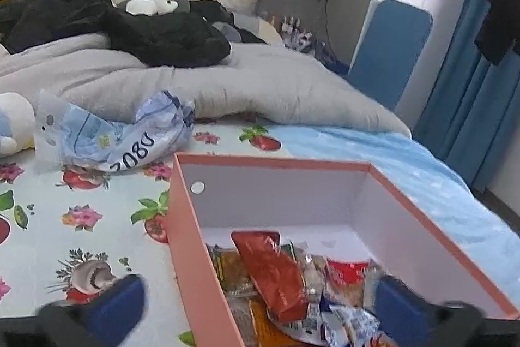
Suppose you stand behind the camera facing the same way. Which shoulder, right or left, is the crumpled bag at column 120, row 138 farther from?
right
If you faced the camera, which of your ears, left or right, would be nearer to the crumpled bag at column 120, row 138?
right
